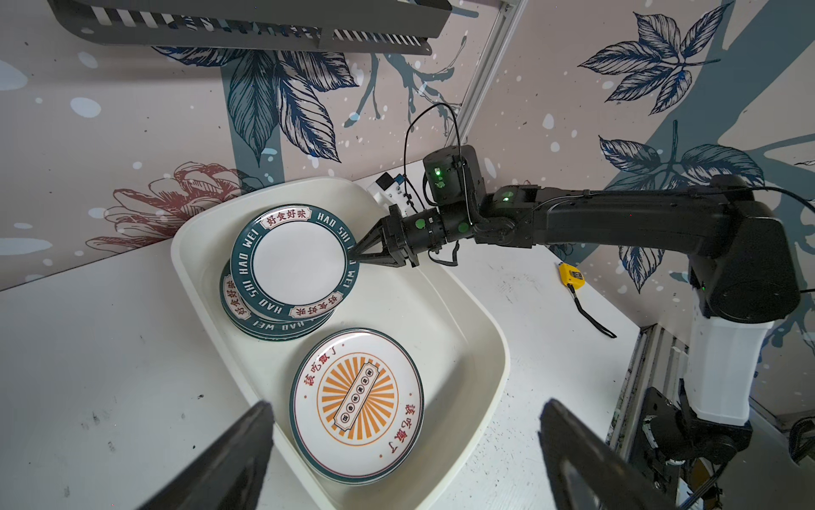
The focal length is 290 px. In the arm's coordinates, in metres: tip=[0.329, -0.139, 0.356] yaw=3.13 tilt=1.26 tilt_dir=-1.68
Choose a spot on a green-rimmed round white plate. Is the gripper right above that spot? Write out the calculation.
Green-rimmed round white plate: pixel (299, 260)
Spot straight below the gripper: below the picture
Error right in the picture ≈ -0.098 m
Error up in the picture ≈ 0.281 m
Picture right, in the arm's axes = (cos(yaw), sin(yaw)) = (cos(3.13), sin(3.13)) = (-1.000, 0.012)
Picture up, in the arm's axes = (-sin(yaw), cos(yaw)) = (-0.012, -1.000)
Move = error right * picture right + error up * picture up = -0.098 * (-1.000, 0.012) + 0.281 * (-0.012, -1.000) = (0.095, -0.282) m
Goal = tip + move = (0.329, -0.139) + (0.095, -0.282) = (0.424, -0.421) m
Distance to move = sqrt(0.095^2 + (-0.282)^2) = 0.298 m
Lined up (within 0.02 m)? 0.298 >= 0.02, so no
